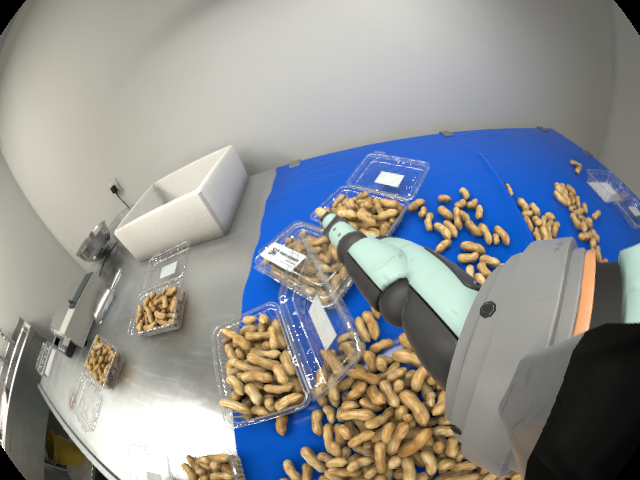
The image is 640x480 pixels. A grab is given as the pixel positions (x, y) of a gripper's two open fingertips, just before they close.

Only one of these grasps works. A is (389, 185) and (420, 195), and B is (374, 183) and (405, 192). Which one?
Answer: B

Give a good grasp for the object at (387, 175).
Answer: [[377, 184], [404, 190]]

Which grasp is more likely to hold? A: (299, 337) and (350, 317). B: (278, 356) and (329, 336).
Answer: A

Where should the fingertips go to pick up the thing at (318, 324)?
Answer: [[309, 334], [340, 319]]

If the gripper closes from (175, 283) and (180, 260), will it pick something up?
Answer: Yes

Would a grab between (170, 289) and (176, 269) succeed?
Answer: No

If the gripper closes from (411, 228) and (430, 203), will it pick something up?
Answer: No

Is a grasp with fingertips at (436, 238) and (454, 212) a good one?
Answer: Yes

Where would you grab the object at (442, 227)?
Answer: [[437, 218], [471, 216]]

